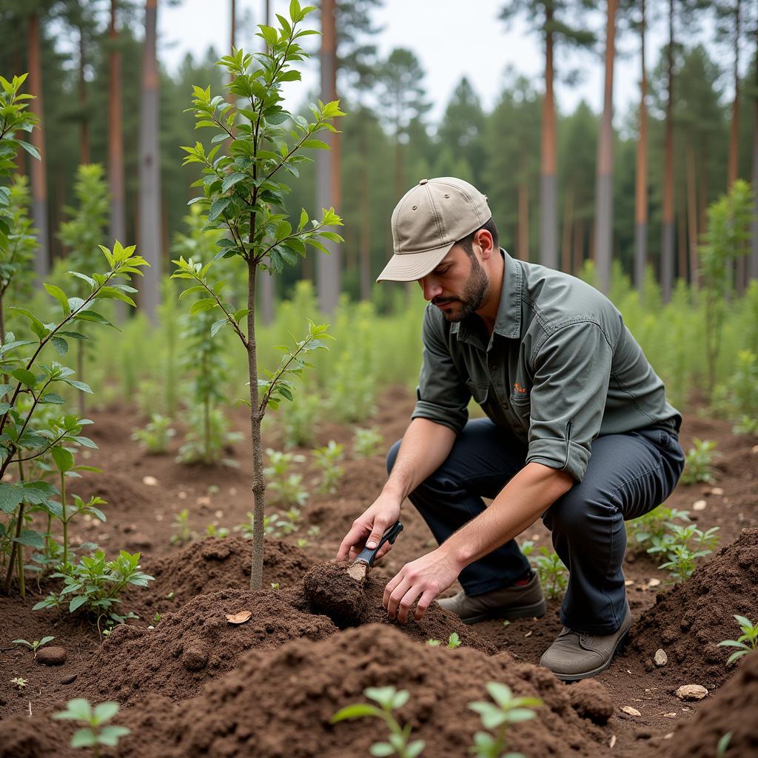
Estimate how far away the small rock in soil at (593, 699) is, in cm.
196.3
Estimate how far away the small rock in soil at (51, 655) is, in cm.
243.0
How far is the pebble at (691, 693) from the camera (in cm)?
230.1
